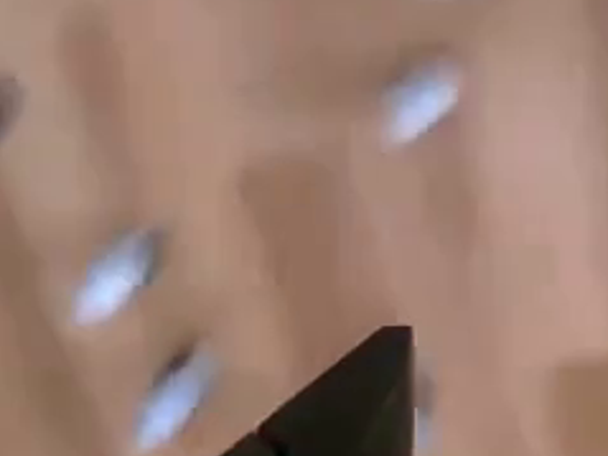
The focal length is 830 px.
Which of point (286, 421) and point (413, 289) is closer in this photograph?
point (286, 421)

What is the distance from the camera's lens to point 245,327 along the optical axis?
1.095 feet

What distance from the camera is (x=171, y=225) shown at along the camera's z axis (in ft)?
1.058

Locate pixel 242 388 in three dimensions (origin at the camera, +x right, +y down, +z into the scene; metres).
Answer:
(-0.023, 0.065, 0.345)

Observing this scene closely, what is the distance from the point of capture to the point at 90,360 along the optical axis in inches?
13.91

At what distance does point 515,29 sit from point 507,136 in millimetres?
37

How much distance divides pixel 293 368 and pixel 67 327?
91mm

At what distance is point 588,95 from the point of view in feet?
0.894

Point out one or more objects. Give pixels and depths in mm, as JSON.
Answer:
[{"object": "loose bottles", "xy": [418, 100], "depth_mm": 285}]

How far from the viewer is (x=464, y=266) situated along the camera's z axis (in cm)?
30.6

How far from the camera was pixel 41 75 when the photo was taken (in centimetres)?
31.0

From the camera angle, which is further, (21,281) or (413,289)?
(21,281)

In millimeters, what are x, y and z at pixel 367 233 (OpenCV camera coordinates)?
(25, 2, 308)

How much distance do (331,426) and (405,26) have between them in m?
0.220

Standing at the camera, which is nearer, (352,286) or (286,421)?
(286,421)

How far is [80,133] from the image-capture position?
0.315 m

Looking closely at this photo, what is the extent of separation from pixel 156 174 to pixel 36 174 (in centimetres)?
4.5

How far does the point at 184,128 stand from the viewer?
1.006 feet
